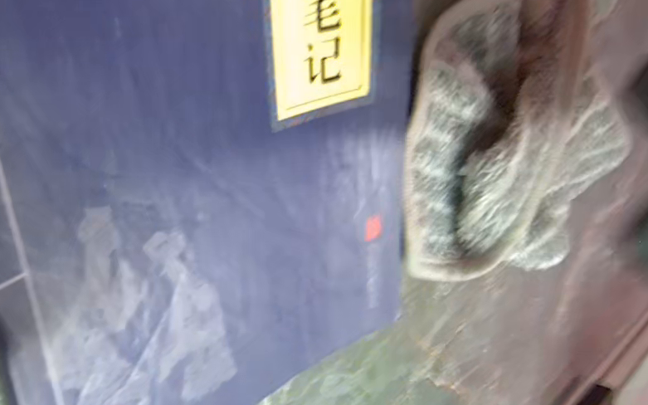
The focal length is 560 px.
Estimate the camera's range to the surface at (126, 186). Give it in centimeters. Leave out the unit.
12.1
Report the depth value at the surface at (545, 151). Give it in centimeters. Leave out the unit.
25.4
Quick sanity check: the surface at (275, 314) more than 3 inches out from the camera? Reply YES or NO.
YES
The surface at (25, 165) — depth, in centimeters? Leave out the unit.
10.0
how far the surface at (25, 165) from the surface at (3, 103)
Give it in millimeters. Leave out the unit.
12
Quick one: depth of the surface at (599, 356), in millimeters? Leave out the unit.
492
